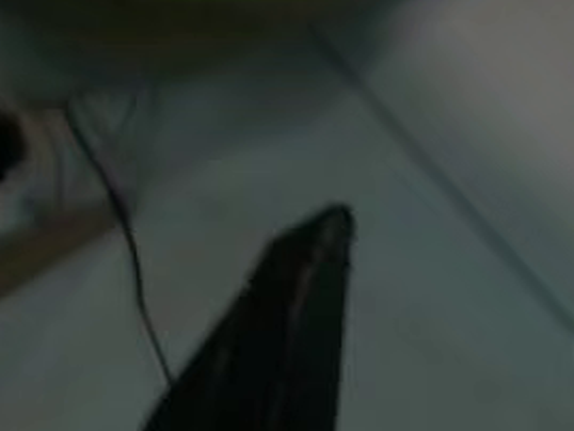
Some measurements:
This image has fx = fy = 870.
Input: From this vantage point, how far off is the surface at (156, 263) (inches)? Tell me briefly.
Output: Close to 29.0 inches.
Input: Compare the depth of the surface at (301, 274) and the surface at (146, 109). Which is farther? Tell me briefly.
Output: It's the surface at (146, 109).
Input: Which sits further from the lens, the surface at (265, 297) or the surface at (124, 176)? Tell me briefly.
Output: Looks like the surface at (124, 176).
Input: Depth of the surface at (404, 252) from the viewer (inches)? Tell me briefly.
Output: 27.3 inches, roughly.
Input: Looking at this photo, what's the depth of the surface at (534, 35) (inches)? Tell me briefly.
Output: Close to 26.0 inches.
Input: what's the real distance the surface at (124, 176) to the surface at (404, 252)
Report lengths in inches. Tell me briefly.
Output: 9.2 inches
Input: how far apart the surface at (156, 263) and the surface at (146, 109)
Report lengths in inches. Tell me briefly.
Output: Best guess: 4.9 inches.
